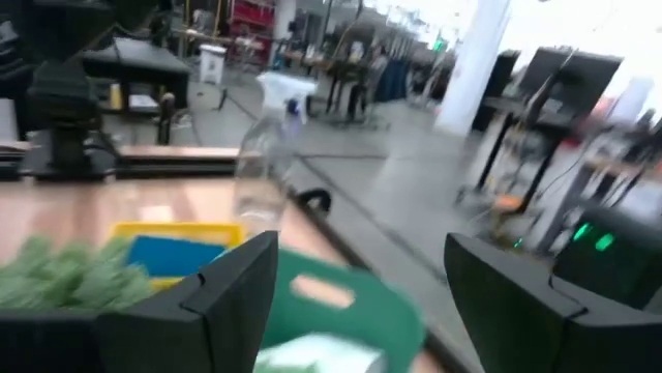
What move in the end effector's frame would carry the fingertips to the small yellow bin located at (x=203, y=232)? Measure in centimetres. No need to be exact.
Move the gripper 18 cm left, 15 cm down and 30 cm forward.
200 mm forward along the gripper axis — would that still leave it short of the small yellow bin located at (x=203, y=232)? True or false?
True.
